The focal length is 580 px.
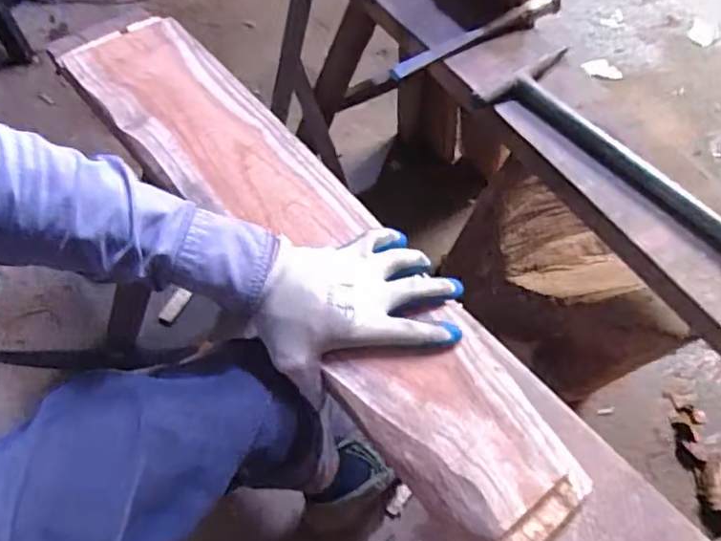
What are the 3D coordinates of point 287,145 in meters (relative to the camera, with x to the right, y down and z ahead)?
(-0.074, -0.127, 0.593)

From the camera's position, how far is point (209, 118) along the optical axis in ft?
1.971

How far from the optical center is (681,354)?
1.095m

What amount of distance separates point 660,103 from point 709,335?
1097 millimetres

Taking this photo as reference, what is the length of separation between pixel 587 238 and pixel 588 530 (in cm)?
48.5

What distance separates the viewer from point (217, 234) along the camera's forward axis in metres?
0.422

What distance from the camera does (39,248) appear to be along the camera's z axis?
1.286 feet

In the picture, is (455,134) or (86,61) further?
(455,134)

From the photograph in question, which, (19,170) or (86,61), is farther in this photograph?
(86,61)

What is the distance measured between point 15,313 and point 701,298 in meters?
1.042

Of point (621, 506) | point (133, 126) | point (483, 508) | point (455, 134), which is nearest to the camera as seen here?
point (483, 508)

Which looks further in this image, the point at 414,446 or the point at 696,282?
the point at 696,282

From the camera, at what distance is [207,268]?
41.3 cm

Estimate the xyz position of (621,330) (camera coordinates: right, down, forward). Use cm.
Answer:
(32.2, 7.4, 72.0)

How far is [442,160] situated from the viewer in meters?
1.280

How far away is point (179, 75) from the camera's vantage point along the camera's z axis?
0.625 m

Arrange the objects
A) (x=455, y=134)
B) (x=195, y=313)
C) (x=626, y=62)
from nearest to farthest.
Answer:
(x=195, y=313), (x=455, y=134), (x=626, y=62)

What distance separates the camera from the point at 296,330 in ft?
1.456

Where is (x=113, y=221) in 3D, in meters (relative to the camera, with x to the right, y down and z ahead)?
(-0.170, -0.034, 0.397)

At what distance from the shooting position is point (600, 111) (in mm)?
707

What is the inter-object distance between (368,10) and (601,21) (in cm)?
108.2

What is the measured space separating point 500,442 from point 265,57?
1170 mm

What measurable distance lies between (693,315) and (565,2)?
1.345 m
